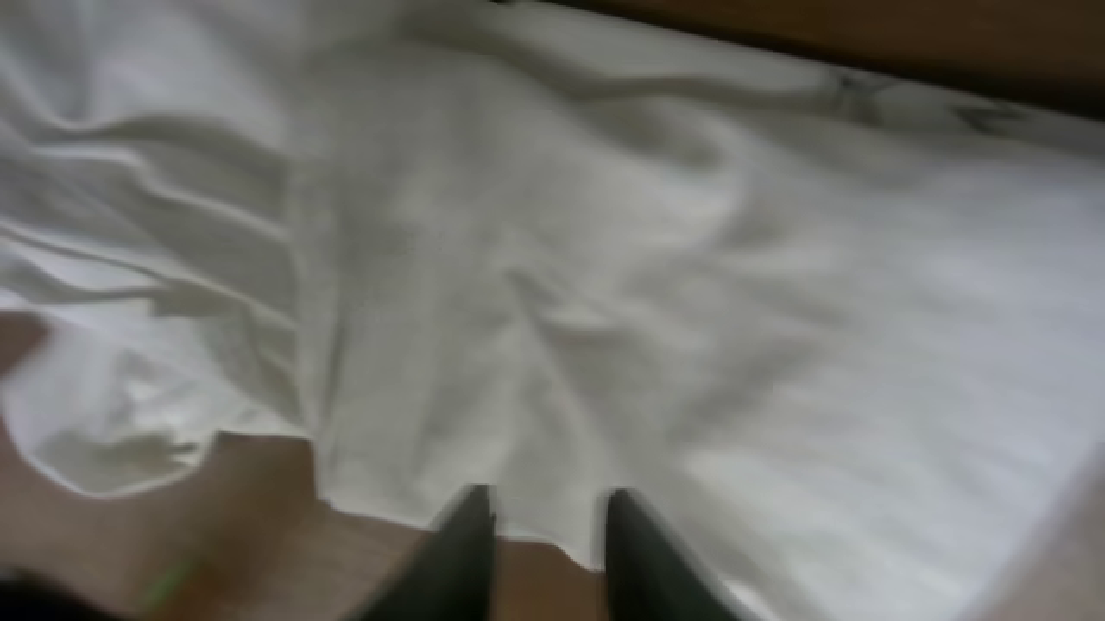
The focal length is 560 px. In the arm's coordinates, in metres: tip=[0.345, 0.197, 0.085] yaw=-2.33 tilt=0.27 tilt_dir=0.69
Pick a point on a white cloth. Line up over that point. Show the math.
White cloth: at (703, 295)
Going straight down, the gripper lands at: (612, 349)
Gap right in the picture ≈ 0.022 m
Gap up in the picture ≈ 0.018 m
Picture right, in the arm's axes = (cos(yaw), sin(yaw)) = (cos(-2.33), sin(-2.33)) = (-0.688, -0.725)
Picture up, in the arm's axes = (-sin(yaw), cos(yaw)) = (0.725, -0.688)
Move = gap right × picture right + gap up × picture up = 0.022 × (-0.688, -0.725) + 0.018 × (0.725, -0.688) = (-0.002, -0.028) m
Target = tip + move = (0.345, 0.197) + (-0.002, -0.028) = (0.343, 0.169) m
Length of the move = √((-0.002)² + (-0.028)²) = 0.028 m
Lined up to begin with (within 0.02 m)? 0.028 ≥ 0.02, so no
